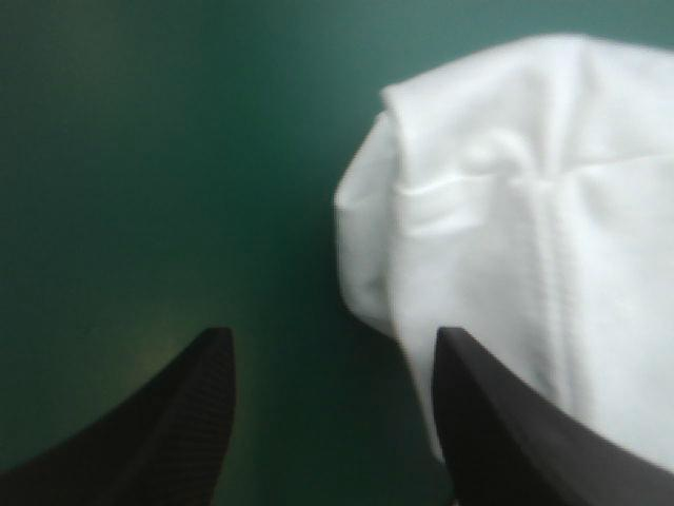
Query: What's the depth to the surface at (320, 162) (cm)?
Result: 18 centimeters
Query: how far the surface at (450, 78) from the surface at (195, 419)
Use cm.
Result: 9 centimeters
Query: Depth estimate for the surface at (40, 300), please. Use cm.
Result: 19 centimeters
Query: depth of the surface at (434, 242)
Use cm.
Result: 12 centimeters
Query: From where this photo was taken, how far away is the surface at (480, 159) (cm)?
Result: 11 centimeters
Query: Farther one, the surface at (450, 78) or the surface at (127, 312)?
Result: the surface at (127, 312)
